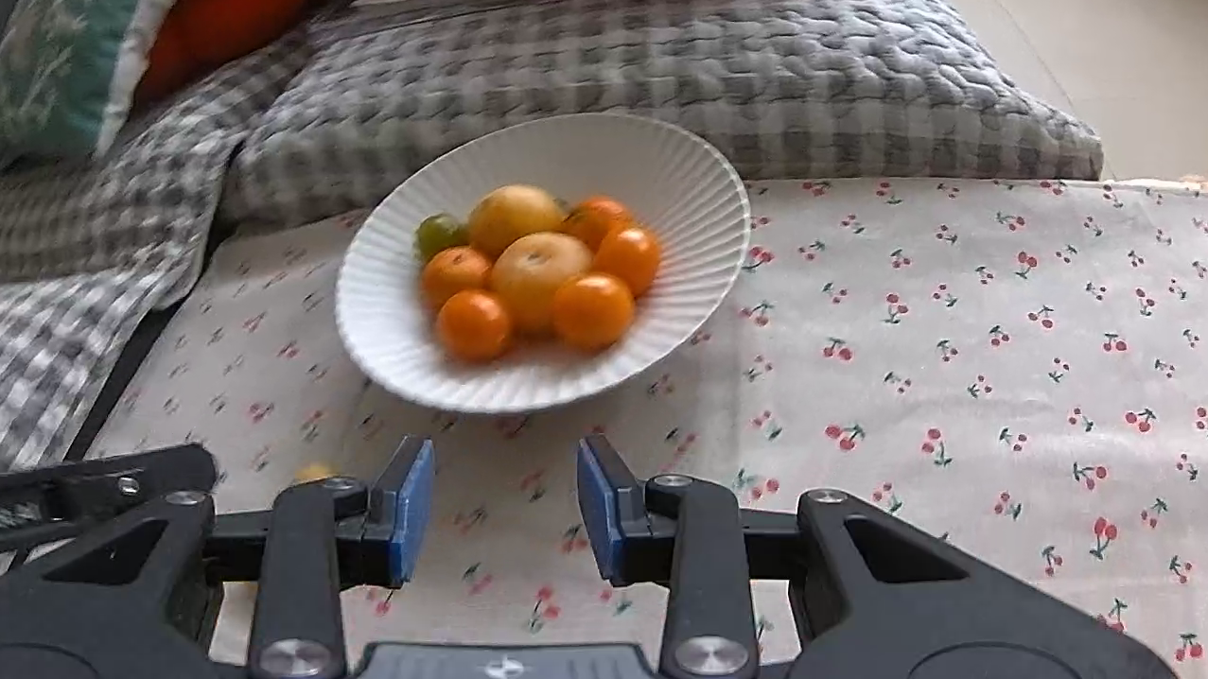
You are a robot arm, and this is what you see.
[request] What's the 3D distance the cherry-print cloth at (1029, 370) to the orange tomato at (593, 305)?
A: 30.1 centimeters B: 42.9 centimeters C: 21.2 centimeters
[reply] C
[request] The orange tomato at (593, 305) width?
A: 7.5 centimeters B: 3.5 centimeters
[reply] B
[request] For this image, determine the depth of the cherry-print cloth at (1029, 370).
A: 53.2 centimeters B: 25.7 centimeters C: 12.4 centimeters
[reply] B
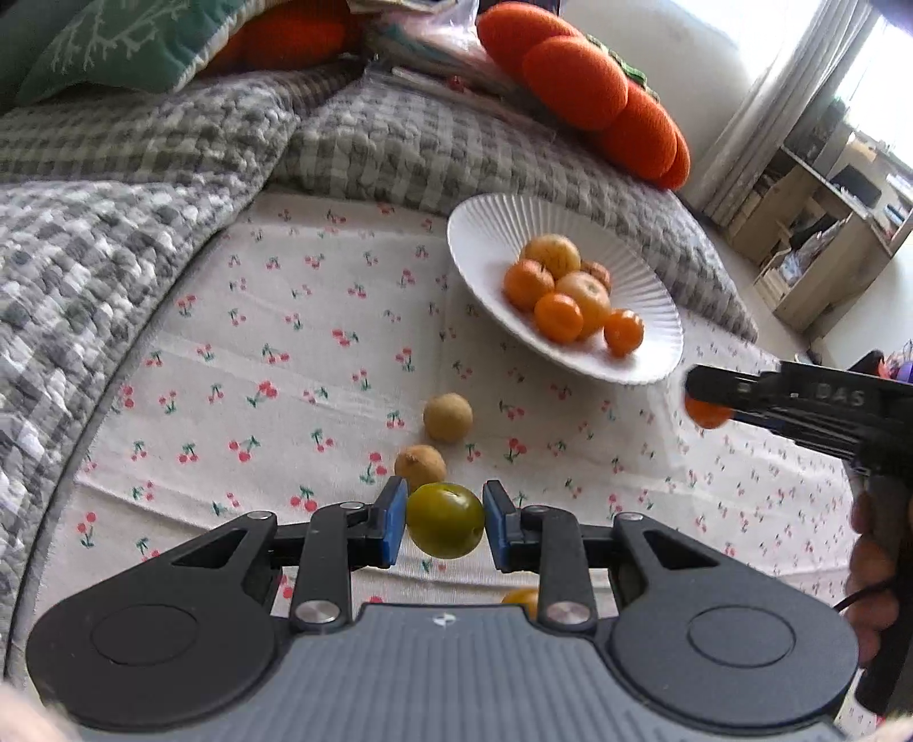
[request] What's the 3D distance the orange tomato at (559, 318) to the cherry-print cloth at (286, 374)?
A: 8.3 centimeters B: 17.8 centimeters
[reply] B
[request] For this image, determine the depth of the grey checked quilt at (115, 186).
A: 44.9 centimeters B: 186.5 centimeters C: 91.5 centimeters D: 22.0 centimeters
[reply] D
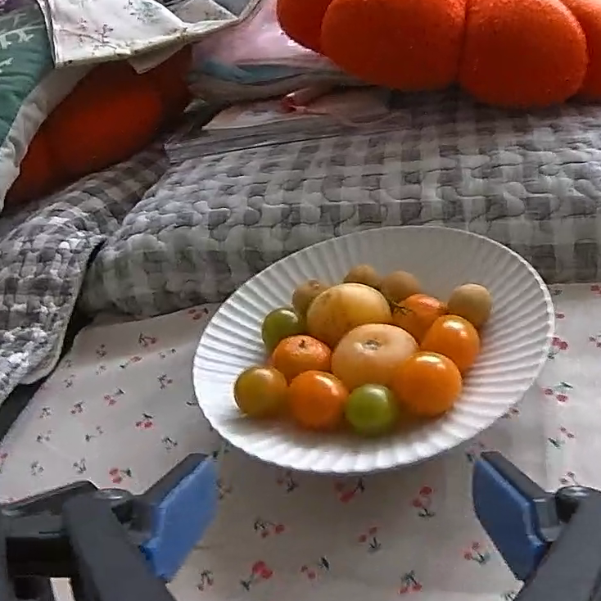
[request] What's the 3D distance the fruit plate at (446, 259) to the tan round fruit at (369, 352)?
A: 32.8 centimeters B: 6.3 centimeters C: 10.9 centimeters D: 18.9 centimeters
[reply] C
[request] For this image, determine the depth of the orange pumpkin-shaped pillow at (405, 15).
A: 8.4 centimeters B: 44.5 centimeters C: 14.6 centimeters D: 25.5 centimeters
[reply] B
